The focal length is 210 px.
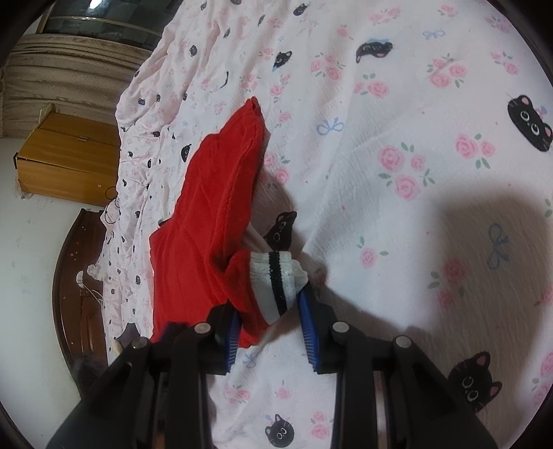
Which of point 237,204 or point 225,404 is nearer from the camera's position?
point 237,204

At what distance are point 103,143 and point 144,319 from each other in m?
1.718

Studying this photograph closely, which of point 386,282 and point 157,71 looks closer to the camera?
point 386,282

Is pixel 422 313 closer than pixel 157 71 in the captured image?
Yes

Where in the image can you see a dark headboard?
[76,294]

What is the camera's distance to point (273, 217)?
142mm

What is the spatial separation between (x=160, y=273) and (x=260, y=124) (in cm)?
23.6

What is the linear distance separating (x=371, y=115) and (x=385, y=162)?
0.099 feet

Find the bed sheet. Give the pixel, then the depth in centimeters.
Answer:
[414,172], 8.0 centimeters

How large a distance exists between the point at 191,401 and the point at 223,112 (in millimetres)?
282

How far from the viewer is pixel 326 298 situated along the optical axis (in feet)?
0.361

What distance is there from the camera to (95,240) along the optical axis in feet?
4.160

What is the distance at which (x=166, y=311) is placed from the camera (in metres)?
0.252

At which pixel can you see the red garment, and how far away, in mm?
(207,214), 179 mm

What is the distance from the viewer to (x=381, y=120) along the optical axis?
0.091m

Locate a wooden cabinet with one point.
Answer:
[69,155]

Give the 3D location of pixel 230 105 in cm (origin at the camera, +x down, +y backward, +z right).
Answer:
(-15.4, -22.0, -4.8)

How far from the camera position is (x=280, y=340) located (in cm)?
12.8

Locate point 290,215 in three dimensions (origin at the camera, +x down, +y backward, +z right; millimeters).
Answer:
(-12, -132, 12)

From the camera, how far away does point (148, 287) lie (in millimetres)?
433

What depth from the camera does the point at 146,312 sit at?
430mm
